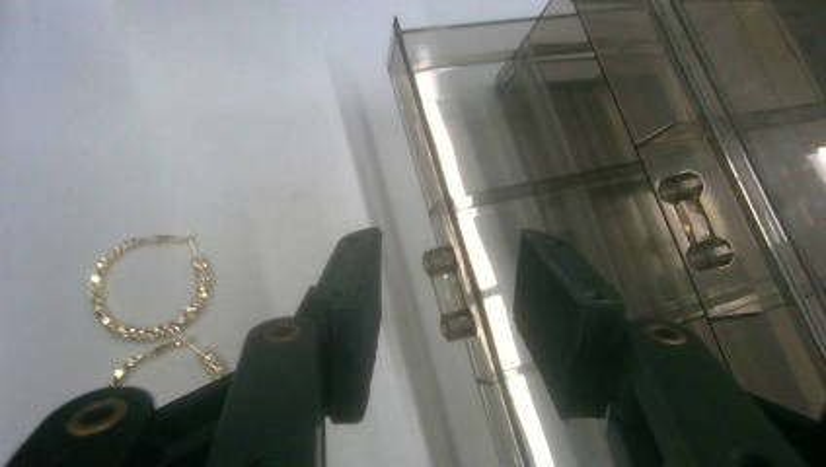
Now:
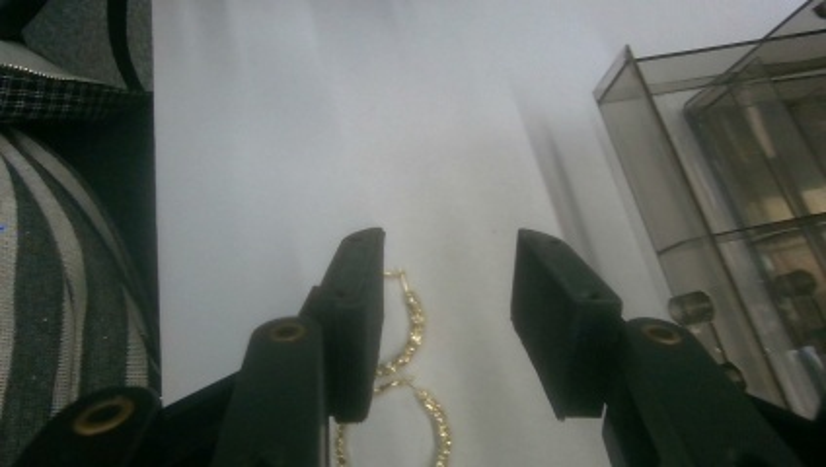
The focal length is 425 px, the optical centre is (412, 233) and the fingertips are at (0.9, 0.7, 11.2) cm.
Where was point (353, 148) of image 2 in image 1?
[149, 114]
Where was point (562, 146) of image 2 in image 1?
[372, 116]
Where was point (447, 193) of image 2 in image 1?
[248, 160]
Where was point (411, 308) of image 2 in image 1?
[197, 272]
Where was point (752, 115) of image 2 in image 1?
[529, 94]
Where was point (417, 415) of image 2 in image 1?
[197, 373]
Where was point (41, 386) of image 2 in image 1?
out of view
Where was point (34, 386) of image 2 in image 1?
out of view
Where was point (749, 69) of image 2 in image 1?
[529, 47]
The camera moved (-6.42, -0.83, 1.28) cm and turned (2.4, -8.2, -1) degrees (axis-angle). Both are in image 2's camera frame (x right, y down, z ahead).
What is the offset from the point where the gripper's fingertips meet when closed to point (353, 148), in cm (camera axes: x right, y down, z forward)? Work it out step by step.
Same point in image 1: (149, 114)
Lens distortion: small
Corrected for the turn = (149, 114) rotated by (-2.4, 8.2, 1) degrees = (231, 137)
Parallax in x = 231 - 353 = -122 px
Pixels from centre = 231 - 412 = -181 px
Depth = (focal length * move right - pixels from centre * move ahead) / parallax = (425 * (-6.42) - (-181) * 1.28) / (-122) = (-2728.5 - (-231.68)) / (-122) = -2496.82 / (-122) = 20.5 cm
Right of the camera = (x - centre x) * depth / focal length = (353 - 412) * 20.5 / 425 = -2.8 cm
Down from the camera = (y - centre y) * depth / focal length = (148 - 233) * 20.5 / 425 = -4.1 cm
Offset = (right, down, depth) - fingertips = (-2.8, -4.1, 20.5) - (0.9, 0.7, 11.2) = (-3.7, -4.8, 9.3) cm
Would closing now pinch that exact spot? no
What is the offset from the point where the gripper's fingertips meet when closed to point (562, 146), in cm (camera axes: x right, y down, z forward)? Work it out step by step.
Same point in image 1: (372, 116)
Lens distortion: small
Corrected for the turn = (372, 116) rotated by (-2.4, 8.2, 1) degrees = (435, 135)
Parallax in x = 435 - 562 = -127 px
Pixels from centre = 435 - 412 = 23 px
Depth = (focal length * move right - pixels from centre * move ahead) / parallax = (425 * (-6.42) - 23 * 1.28) / (-127) = (-2728.5 - 29.44) / (-127) = -2757.94 / (-127) = 21.7 cm
Right of the camera = (x - centre x) * depth / focal length = (562 - 412) * 21.7 / 425 = 7.7 cm
Down from the camera = (y - centre y) * depth / focal length = (146 - 233) * 21.7 / 425 = -4.4 cm
Offset = (right, down, depth) - fingertips = (7.7, -4.4, 21.7) - (0.9, 0.7, 11.2) = (6.8, -5.1, 10.5) cm
Would closing now pinch that exact spot? no
